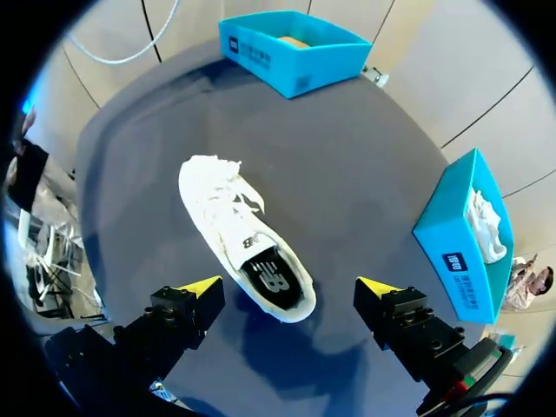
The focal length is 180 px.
Operator: How far away does the dark insole seen at <273, 279> sit from the point where this was shot?
Robot: 24.6 cm
Operator: How far away does the white shoe seen at <242, 239> sit from the point where this was shot?
Robot: 18.7 cm
Operator: How far away does the point at <278, 270> sit from the point where this was shot?
Robot: 24.7 cm
Operator: How far away does the point at <432, 260> sit from the point where this was shot?
Robot: 31.0 cm
Operator: How far away does the point at <367, 122> sit from the point where this was shot?
Robot: 38.9 cm
Operator: How far away does the point at <391, 107> sit from the point where this was shot?
Robot: 42.7 cm
